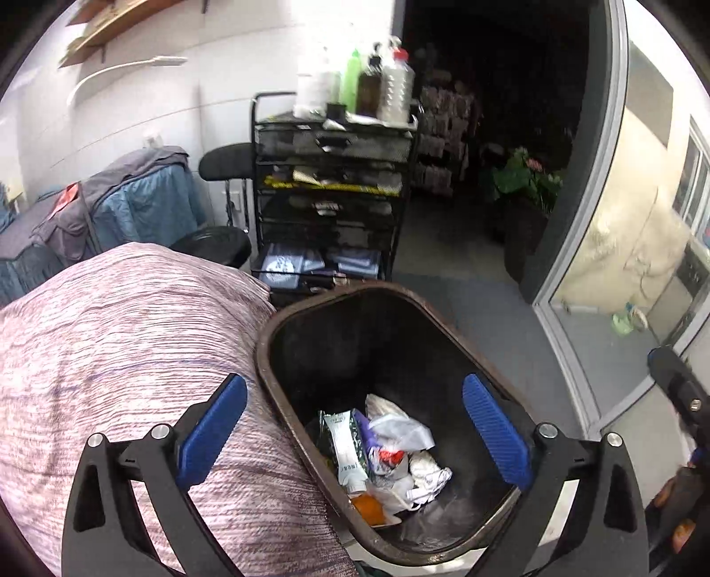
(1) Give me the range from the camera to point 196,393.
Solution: About 0.159 metres.
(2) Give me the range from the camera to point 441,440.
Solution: About 0.369 metres.
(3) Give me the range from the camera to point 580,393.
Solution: About 0.873 metres.
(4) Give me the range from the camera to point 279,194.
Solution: About 0.574 metres.
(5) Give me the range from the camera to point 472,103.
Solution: About 1.927 metres.
